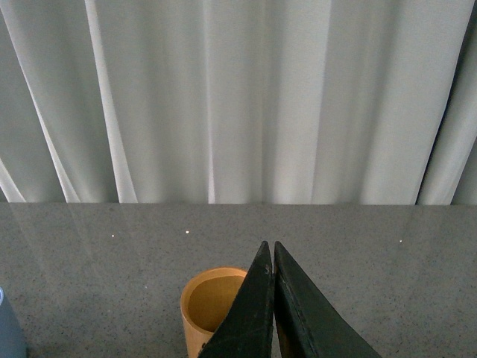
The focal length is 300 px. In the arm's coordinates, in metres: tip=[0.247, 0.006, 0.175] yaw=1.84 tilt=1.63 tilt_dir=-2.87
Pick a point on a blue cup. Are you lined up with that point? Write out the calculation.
Blue cup: at (17, 343)
Spot straight below the gripper: below the image
Error right in the image: about -0.276 m
Error up in the image: about 0.145 m
Image right, in the arm's axes = (cos(yaw), sin(yaw)) = (cos(1.84), sin(1.84)) = (-0.266, 0.964)
Image up, in the arm's axes = (-sin(yaw), cos(yaw)) = (-0.964, -0.266)
Move = error right * image right + error up * image up = -0.276 * (-0.266, 0.964) + 0.145 * (-0.964, -0.266) = (-0.066, -0.305) m
Goal = tip + move = (0.247, 0.006) + (-0.066, -0.305) = (0.181, -0.299) m
Distance to move = sqrt((-0.066)^2 + (-0.305)^2) = 0.312 m
Lined up (within 0.02 m)? 0.312 >= 0.02, so no
